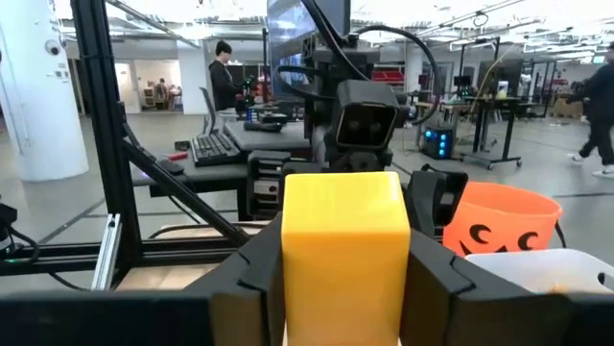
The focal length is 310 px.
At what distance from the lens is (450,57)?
5.26m

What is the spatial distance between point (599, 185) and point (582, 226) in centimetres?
139.9

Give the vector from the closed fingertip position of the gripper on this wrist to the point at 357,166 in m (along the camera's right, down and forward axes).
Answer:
(0.031, -0.025, 0.149)

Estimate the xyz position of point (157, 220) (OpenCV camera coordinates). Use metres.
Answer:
(-1.242, 0.383, 2.588)

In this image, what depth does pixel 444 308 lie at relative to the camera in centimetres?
6.2

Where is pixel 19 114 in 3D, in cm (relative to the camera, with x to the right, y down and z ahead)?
(-306.2, -63.5, 329.8)

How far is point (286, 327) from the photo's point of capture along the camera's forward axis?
0.09 metres

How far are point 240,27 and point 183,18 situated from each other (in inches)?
34.46

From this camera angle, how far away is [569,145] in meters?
5.15

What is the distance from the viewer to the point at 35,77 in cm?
327.8

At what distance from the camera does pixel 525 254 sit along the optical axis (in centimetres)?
46.3

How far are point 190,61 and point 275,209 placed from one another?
17.947 ft

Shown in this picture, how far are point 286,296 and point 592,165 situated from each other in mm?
5752

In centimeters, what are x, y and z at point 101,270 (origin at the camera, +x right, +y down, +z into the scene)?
(-32.5, 15.2, 48.9)

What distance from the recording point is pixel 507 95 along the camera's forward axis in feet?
13.46

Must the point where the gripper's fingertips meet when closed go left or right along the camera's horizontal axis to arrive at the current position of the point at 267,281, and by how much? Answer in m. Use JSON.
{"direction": "left", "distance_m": 0.019}

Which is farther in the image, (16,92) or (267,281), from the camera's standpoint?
(16,92)

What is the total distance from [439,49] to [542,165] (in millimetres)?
2429

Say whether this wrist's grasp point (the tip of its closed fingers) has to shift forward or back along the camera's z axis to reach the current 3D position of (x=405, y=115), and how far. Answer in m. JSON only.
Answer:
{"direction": "forward", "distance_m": 0.150}

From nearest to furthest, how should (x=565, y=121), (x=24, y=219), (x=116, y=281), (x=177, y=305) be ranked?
(x=177, y=305) < (x=116, y=281) < (x=24, y=219) < (x=565, y=121)

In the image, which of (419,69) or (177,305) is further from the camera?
(419,69)

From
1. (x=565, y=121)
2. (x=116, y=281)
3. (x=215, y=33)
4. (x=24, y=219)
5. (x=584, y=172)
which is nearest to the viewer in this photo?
(x=116, y=281)

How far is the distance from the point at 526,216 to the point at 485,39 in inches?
213.90

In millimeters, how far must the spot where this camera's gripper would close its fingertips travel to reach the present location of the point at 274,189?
149

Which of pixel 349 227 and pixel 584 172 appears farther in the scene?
pixel 584 172

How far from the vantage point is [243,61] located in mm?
5052

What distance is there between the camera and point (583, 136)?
210.83 inches
